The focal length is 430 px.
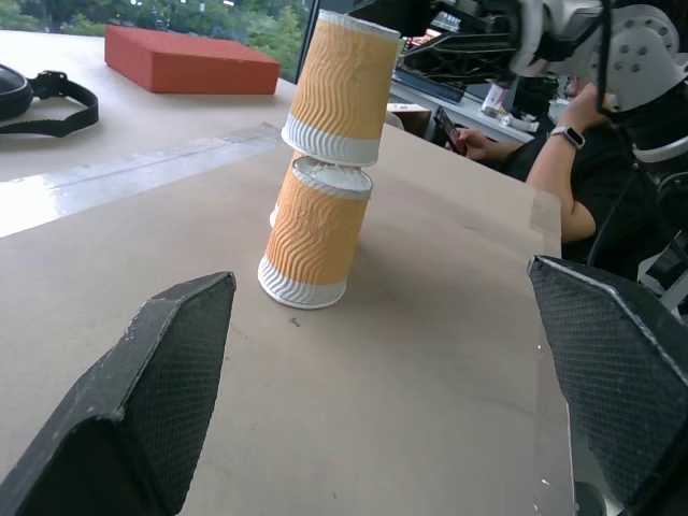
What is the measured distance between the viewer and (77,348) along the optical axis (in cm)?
19.4

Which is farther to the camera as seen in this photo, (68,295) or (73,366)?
(68,295)

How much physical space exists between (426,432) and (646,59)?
31.3cm

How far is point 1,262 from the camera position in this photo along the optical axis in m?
0.224

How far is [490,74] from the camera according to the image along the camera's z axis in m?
0.323

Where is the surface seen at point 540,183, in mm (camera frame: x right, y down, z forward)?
(389, -152, 837)

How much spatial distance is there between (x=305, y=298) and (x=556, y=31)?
0.274 metres

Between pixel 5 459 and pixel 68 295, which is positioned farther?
pixel 68 295

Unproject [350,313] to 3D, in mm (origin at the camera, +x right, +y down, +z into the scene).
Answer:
(5, 35, 279)

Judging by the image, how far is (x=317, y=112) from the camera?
0.787ft

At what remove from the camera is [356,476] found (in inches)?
7.18

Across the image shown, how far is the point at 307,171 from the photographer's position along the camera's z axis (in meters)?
0.249

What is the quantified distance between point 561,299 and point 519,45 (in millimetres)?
288

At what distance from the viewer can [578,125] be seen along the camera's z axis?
2.732 feet

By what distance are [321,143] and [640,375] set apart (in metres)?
0.207

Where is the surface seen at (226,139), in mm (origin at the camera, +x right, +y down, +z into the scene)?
(-132, -135, 473)

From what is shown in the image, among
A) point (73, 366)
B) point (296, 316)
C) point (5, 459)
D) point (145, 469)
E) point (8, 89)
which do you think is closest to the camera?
point (145, 469)

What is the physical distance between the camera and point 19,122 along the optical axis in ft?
1.192

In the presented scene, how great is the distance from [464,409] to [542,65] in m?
0.273

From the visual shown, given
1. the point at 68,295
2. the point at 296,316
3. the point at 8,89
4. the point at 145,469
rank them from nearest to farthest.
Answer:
the point at 145,469 < the point at 68,295 < the point at 296,316 < the point at 8,89

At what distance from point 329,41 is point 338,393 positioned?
187 mm

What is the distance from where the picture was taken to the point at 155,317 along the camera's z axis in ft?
0.231

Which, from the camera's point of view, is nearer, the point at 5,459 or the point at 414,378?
the point at 5,459
